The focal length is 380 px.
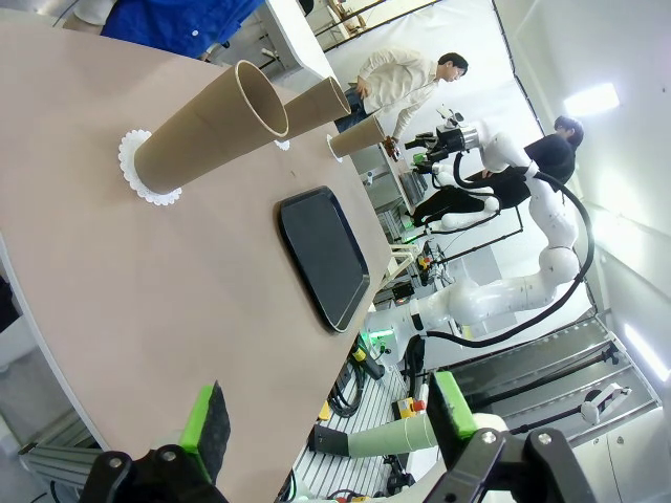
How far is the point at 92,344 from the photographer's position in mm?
261

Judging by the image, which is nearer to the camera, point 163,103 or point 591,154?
point 163,103

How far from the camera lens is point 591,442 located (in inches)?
95.53

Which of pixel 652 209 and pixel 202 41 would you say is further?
pixel 652 209

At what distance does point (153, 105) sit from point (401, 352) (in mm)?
1059

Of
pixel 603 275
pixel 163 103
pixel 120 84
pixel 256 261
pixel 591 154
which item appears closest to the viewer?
pixel 120 84

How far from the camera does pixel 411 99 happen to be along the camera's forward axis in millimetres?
2622

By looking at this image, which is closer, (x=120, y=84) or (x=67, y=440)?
(x=120, y=84)

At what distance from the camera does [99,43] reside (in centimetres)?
35.4

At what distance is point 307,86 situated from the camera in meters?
1.544

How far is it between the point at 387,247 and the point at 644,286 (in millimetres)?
3132

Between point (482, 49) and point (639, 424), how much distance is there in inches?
139.51

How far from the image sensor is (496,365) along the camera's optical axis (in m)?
4.162

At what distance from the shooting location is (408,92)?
2.591 meters

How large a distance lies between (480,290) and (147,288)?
97.4 cm

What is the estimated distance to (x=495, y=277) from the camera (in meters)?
2.518

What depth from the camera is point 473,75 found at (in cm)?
294.6

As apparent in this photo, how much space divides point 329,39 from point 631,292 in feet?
13.455

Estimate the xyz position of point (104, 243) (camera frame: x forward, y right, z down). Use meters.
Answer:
(0.305, -0.210, -0.011)

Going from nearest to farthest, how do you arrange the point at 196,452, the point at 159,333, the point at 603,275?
1. the point at 196,452
2. the point at 159,333
3. the point at 603,275

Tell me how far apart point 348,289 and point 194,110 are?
552mm

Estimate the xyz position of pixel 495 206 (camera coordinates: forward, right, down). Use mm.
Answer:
(2433, 1109, -334)

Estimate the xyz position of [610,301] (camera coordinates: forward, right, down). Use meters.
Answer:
(3.626, 3.271, 0.538)
